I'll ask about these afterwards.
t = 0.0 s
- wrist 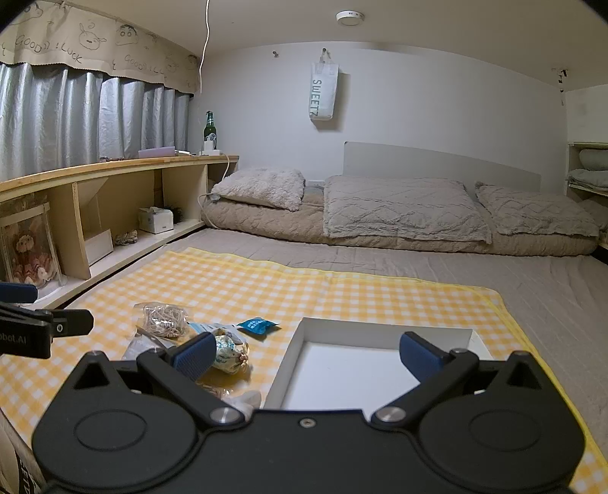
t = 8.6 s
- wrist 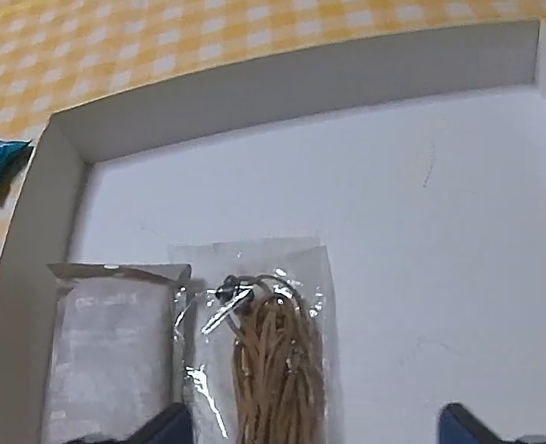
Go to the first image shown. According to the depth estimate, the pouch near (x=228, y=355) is 37.0 centimeters from the camera.
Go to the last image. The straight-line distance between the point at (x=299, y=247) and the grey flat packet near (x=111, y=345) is 10.7 centimeters.
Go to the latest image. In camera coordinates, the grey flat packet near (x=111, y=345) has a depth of 25.4 centimeters.
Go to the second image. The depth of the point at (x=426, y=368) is 23.7 centimeters.
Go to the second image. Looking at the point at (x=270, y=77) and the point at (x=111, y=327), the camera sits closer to the point at (x=111, y=327).
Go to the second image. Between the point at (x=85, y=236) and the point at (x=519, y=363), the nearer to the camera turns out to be the point at (x=519, y=363).
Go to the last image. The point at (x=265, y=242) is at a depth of 29.7 centimeters.
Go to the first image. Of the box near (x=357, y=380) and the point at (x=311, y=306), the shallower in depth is the box near (x=357, y=380).
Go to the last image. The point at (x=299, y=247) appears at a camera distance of 29.0 centimeters.
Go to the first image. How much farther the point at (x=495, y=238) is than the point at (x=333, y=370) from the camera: 56.6 centimeters.
